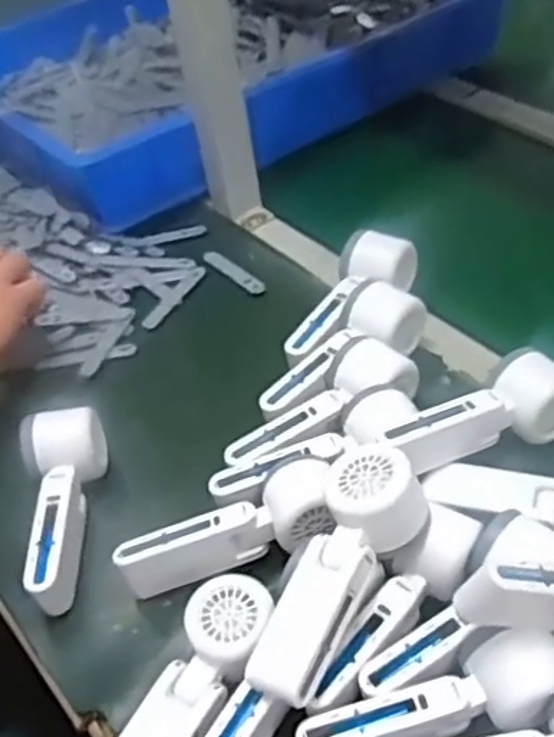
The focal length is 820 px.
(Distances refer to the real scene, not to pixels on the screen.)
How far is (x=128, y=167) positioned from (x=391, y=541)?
1.754ft

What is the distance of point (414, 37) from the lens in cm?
101.0

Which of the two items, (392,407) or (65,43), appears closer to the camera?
(392,407)

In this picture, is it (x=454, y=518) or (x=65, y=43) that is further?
(x=65, y=43)

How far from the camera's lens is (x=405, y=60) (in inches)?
40.04

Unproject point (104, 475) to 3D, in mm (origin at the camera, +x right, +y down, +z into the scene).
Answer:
(-134, 86, 642)

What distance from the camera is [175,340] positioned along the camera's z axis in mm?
785

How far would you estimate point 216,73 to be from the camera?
0.818 m

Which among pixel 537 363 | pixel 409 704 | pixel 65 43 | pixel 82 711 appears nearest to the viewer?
pixel 409 704

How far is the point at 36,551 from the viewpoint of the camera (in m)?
0.565

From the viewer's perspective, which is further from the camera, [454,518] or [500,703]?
[454,518]

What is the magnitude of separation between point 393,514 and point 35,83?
0.771 metres

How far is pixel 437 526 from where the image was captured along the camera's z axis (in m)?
0.525

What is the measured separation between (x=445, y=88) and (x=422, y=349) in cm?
45.1

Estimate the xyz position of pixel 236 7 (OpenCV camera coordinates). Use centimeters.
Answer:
(-4.4, -40.1, 102.5)

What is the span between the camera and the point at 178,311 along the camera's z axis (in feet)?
2.624

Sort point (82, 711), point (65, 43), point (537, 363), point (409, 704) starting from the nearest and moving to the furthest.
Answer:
point (409, 704) → point (82, 711) → point (537, 363) → point (65, 43)

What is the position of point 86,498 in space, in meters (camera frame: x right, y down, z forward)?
(-0.147, 0.102, 0.634)

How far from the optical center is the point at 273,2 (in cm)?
102.2

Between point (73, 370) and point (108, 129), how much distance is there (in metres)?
0.337

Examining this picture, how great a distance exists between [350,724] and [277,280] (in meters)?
0.474

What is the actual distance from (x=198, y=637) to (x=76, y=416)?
0.742ft

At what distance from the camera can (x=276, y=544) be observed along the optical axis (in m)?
0.563
